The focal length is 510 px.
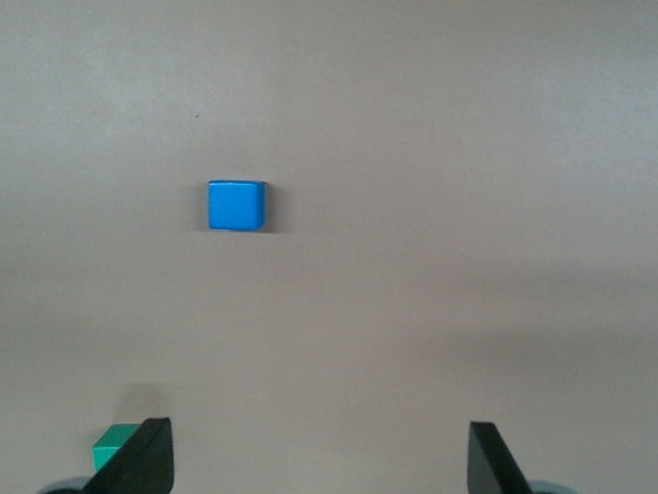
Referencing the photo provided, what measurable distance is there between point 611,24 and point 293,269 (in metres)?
0.437

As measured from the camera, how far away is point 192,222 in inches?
22.67

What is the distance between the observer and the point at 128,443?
0.143m

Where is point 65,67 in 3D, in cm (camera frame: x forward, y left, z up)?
(55.1, 27.9, 19.1)

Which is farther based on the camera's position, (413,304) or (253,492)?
(253,492)

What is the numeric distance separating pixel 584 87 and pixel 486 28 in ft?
0.413

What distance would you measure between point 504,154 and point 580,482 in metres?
0.427

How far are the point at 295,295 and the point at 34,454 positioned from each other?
0.382 metres

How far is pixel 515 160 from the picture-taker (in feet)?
1.804

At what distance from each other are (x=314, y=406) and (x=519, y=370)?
0.251 metres

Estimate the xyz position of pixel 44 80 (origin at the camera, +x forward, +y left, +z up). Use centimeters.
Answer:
(55.4, 30.3, 17.8)

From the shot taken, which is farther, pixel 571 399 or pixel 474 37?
pixel 571 399

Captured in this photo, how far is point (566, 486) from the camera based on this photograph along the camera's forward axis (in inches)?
24.31

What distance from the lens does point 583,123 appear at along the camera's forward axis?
540 mm

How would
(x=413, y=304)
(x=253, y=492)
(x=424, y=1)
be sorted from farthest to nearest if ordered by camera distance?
(x=253, y=492) → (x=413, y=304) → (x=424, y=1)

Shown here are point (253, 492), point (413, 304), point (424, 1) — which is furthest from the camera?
point (253, 492)

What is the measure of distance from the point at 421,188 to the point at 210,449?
1.333 feet

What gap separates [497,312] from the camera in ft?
1.907

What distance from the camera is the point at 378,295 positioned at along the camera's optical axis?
583 millimetres

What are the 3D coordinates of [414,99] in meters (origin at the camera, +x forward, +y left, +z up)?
(0.543, -0.093, 0.159)

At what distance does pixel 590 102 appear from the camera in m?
0.536

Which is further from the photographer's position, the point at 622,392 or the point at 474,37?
the point at 622,392

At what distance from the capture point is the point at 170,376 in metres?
0.610
